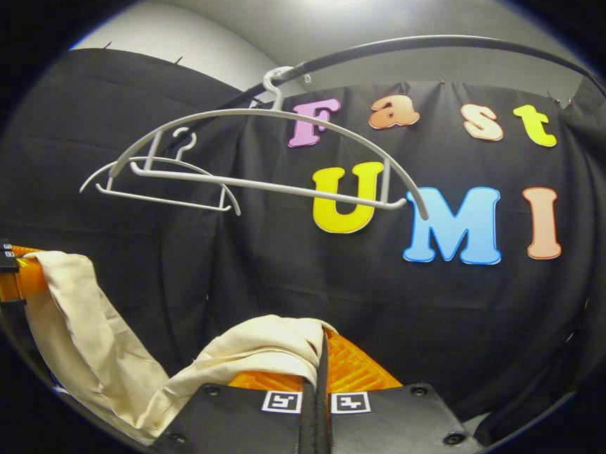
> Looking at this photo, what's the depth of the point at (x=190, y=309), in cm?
Approximately 94.8 cm
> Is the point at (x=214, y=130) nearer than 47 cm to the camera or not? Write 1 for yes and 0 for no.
0
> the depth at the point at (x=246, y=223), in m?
Approximately 1.004 m
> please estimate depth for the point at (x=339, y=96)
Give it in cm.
Approximately 97.6 cm
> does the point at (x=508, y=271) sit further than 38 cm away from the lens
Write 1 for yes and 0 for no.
1
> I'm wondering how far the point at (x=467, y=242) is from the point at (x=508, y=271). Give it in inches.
Approximately 7.9 in
